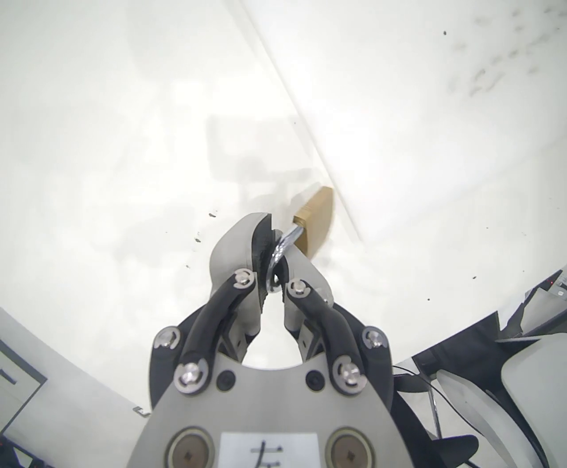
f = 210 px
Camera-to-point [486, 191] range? 157 millimetres
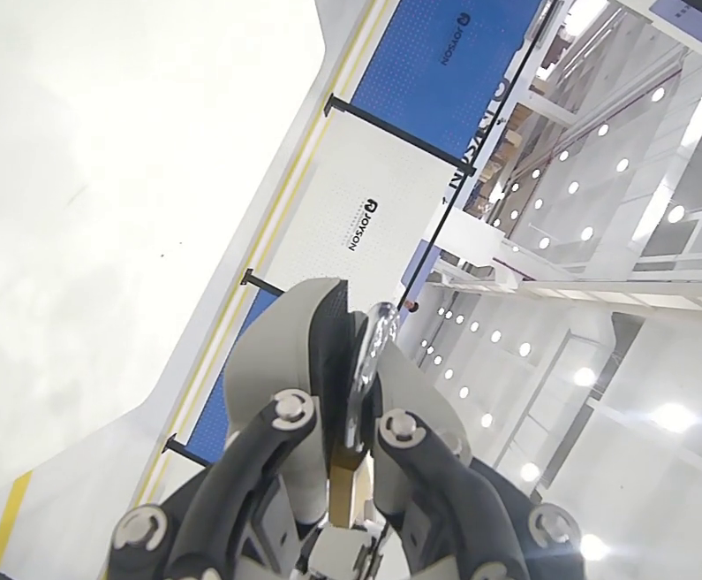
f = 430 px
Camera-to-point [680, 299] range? 3811 millimetres
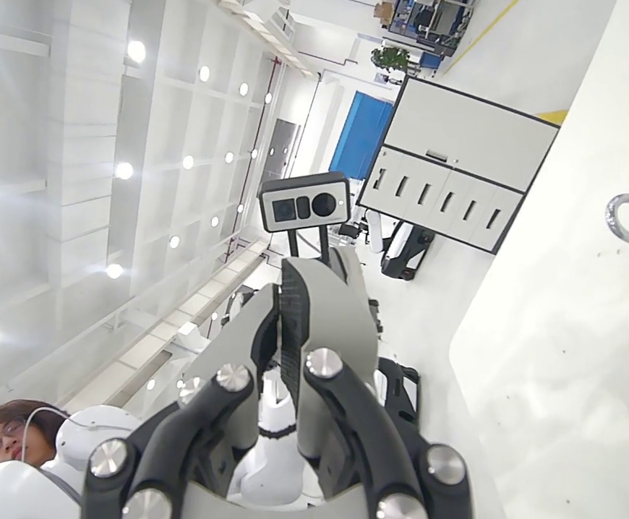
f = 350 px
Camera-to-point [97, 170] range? 3683 millimetres
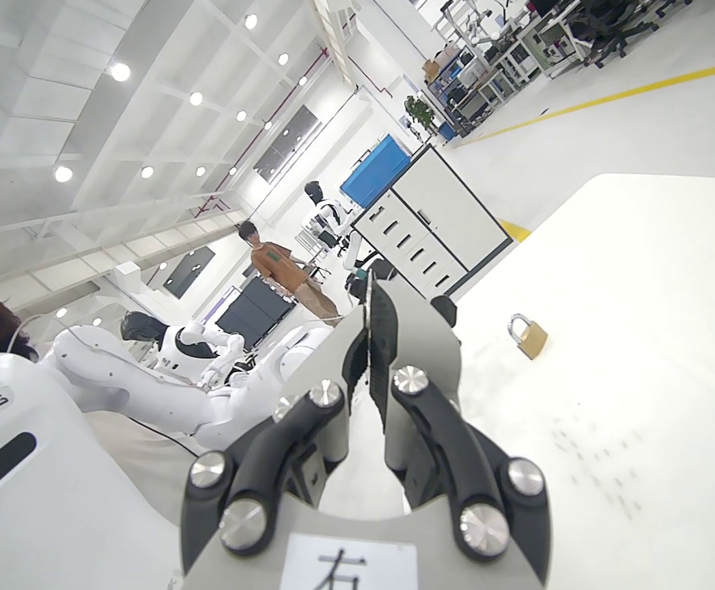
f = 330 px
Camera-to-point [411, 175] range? 2274 millimetres
